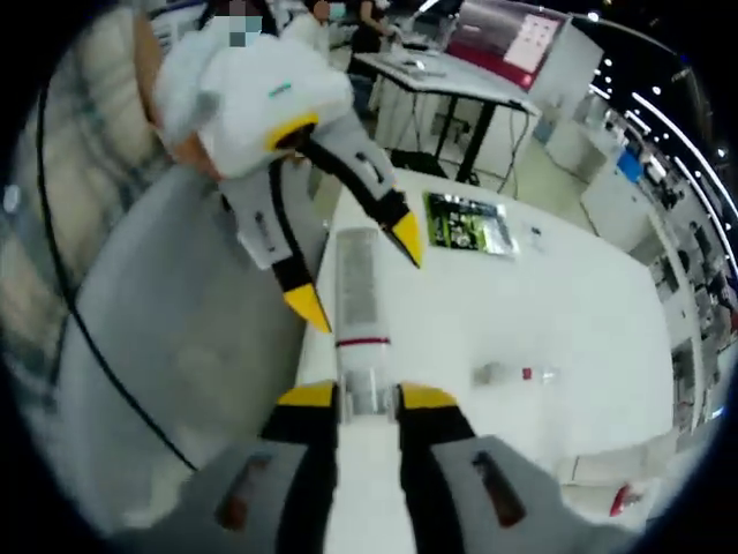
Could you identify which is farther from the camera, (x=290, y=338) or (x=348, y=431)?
(x=290, y=338)

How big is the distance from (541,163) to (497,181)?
4.219ft

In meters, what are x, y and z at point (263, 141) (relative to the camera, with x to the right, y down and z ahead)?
(-0.041, -0.052, 0.077)

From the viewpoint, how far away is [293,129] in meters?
0.081

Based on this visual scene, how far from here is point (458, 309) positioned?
0.274 m

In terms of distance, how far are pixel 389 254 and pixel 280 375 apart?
0.192m

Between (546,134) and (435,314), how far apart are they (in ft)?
13.183

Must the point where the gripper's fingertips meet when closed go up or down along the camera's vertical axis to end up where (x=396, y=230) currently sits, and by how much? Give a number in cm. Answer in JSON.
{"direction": "up", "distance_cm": 8.8}

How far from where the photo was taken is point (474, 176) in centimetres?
165.5

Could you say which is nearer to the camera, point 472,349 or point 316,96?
point 316,96

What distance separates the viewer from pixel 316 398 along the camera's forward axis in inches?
3.50

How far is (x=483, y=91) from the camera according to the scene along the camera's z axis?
0.274 metres

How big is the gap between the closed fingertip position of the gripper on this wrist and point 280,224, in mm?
112

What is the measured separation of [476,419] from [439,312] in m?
0.133

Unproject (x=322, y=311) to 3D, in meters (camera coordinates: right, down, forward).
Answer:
(-0.034, 0.026, 0.173)

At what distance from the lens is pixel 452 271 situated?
30.1 cm

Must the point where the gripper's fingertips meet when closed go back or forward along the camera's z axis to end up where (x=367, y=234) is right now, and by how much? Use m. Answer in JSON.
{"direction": "forward", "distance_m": 0.025}

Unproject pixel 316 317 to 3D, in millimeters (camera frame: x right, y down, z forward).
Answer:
(-39, 31, 171)

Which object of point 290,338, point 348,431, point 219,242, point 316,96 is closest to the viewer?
point 316,96

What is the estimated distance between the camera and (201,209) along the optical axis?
14.5 centimetres

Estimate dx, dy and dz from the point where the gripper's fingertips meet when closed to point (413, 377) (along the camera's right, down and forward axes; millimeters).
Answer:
(34, 49, 101)

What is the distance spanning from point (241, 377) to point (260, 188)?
16.6cm

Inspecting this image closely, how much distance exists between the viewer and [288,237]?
0.150 metres

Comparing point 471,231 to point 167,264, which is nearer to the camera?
point 167,264

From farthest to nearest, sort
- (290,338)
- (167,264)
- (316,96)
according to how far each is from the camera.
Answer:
(290,338)
(167,264)
(316,96)

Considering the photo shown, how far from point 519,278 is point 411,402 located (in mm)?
309

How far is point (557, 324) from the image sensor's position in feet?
0.912
